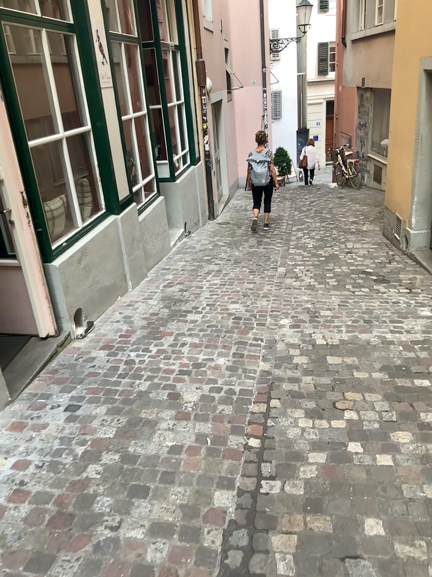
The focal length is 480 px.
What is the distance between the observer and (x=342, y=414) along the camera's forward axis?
2619 mm

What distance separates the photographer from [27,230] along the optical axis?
3.24 metres

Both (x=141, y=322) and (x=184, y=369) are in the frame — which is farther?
(x=141, y=322)

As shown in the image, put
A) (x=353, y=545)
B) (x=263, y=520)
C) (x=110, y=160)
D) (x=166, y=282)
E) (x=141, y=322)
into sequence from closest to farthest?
1. (x=353, y=545)
2. (x=263, y=520)
3. (x=141, y=322)
4. (x=110, y=160)
5. (x=166, y=282)

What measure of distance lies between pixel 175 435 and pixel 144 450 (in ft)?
0.65

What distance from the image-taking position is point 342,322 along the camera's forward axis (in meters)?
3.90

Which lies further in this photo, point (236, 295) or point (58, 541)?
point (236, 295)

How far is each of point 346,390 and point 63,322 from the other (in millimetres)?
2063

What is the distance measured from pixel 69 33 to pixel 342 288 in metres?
3.29

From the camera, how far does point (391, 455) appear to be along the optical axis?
2.27 metres

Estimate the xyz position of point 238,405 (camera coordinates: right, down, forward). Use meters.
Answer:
(0.14, 0.71, 2.77)

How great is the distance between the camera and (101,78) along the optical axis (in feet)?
14.1

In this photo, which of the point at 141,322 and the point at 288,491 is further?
the point at 141,322

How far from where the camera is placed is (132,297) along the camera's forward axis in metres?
4.57

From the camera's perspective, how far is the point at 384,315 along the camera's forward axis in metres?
4.01

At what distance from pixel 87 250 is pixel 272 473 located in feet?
7.75

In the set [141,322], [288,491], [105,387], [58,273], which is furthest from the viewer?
[141,322]

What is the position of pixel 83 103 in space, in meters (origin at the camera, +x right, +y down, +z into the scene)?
(-1.13, -1.53, 4.10)

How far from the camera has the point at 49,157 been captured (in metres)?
4.31

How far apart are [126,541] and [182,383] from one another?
1.25 meters

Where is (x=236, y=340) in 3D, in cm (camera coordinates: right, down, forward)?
(16, 44, 364)

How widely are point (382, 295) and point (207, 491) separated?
2.99m

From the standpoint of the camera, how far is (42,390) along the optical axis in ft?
9.65
